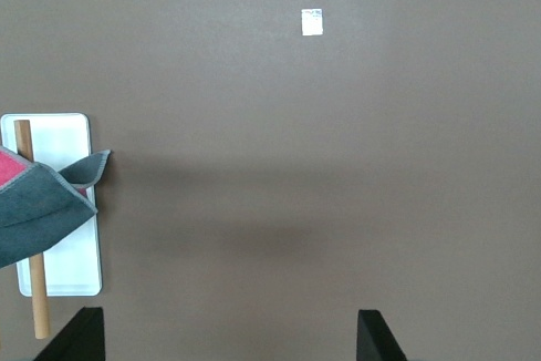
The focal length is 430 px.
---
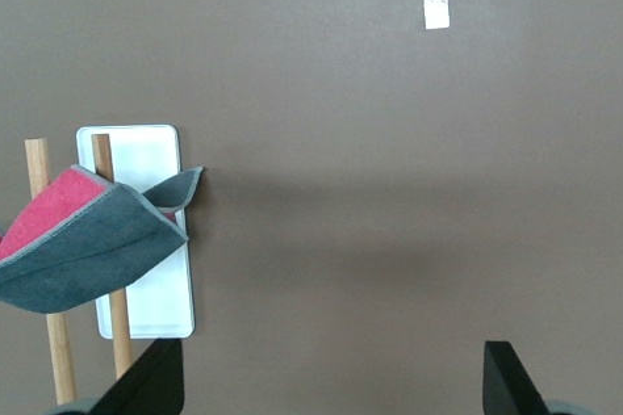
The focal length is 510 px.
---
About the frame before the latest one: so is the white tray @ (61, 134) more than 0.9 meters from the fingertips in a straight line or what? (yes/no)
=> No.
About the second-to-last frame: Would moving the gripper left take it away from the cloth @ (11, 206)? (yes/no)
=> No.
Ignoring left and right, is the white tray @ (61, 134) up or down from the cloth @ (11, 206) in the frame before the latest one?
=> Up.
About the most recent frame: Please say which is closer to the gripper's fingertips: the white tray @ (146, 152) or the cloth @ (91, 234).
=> The cloth.
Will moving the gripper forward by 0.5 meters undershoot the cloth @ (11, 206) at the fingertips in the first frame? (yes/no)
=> No.
